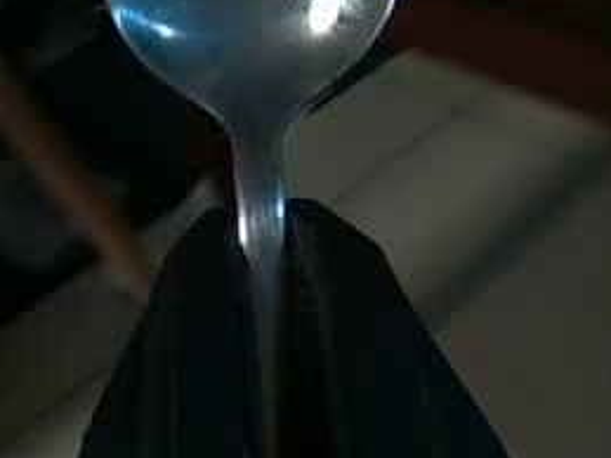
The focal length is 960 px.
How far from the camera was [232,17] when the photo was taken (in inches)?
4.65

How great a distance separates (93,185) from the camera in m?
0.937

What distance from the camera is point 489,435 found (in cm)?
8.1

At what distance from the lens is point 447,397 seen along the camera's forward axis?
3.15 inches

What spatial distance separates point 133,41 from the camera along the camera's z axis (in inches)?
4.74

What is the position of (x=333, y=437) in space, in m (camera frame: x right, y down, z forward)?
(0.002, 0.016, 0.075)

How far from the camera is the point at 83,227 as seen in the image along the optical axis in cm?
94.8

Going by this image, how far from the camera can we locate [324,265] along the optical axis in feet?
0.292

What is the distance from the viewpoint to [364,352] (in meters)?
0.080

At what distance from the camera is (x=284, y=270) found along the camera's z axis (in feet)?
0.312

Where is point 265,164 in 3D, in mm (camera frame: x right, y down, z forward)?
(-5, -8, 112)
